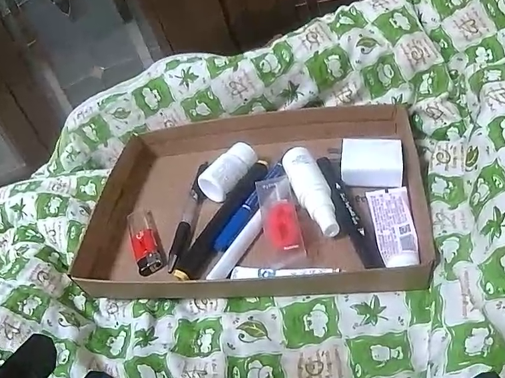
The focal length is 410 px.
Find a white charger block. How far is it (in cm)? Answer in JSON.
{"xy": [372, 161], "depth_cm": 36.0}
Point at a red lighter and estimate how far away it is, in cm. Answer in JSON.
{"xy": [146, 243], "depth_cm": 36.5}
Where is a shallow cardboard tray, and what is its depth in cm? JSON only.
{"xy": [155, 170], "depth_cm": 45.2}
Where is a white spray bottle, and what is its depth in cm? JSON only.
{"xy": [312, 189], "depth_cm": 34.5}
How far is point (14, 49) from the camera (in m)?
1.059
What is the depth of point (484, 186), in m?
0.268
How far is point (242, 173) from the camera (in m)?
0.389
